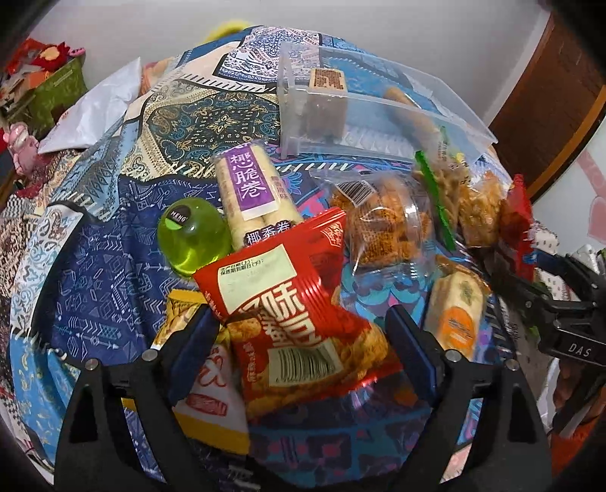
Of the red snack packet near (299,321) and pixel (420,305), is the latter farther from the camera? Yes.
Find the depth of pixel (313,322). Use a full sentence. Relative to the camera, pixel (313,322) sits at a depth of 82mm.
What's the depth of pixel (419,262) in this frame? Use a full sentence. The distance between the lens and pixel (419,262) is 136mm.
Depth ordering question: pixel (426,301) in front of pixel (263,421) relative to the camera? No.
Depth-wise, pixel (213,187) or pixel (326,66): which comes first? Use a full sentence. Between pixel (213,187) and pixel (326,66), the one that comes first in depth is pixel (213,187).
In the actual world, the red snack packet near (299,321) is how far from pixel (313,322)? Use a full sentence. The distance separating the red snack packet near (299,321) and pixel (313,322) is roughly 6mm.
